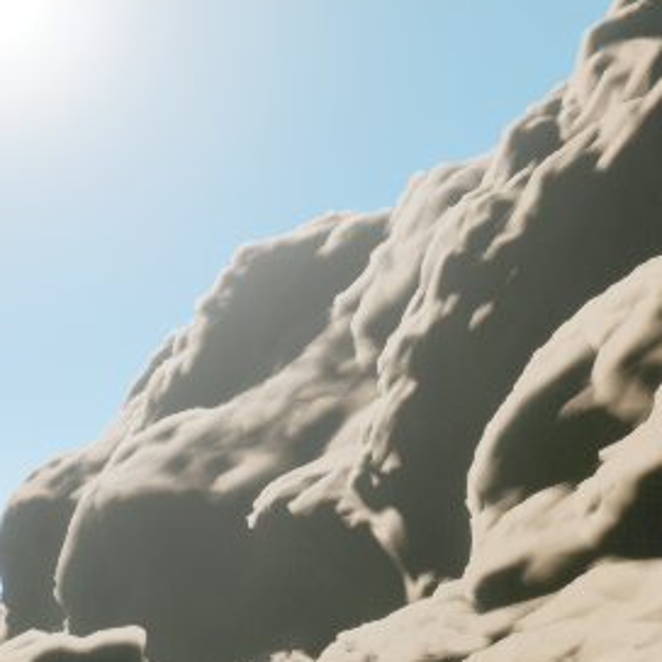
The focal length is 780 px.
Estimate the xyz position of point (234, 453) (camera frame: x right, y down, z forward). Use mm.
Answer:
(-9378, 12137, 73605)

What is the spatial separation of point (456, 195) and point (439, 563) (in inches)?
1438

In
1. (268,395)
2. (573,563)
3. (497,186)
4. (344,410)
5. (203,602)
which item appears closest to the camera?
(573,563)

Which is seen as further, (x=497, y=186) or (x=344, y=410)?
(x=344, y=410)

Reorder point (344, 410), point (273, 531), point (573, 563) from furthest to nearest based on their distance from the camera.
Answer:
1. point (344, 410)
2. point (273, 531)
3. point (573, 563)

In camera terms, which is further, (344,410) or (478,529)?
(344,410)

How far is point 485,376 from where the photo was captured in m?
49.1

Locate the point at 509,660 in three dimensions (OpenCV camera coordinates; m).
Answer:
(5.18, 9.62, 21.79)

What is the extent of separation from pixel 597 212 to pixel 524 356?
8306 millimetres

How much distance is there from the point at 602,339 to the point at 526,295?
1908cm

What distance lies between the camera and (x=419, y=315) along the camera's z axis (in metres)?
54.3

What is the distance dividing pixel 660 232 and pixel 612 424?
2062 centimetres

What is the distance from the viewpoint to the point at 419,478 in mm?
49606

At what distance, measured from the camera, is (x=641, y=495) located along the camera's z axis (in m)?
22.9

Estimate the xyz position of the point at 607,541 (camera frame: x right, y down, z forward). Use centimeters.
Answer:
(837, 658, 2393)

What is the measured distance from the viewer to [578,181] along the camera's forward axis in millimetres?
47035

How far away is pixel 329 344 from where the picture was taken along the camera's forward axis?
264ft

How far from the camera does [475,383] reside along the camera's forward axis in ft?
163

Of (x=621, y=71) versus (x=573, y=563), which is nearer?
(x=573, y=563)

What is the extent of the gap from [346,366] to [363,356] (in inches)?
128

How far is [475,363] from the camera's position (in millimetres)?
48994

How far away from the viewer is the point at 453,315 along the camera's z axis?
5106 centimetres

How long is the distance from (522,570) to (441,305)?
1081 inches
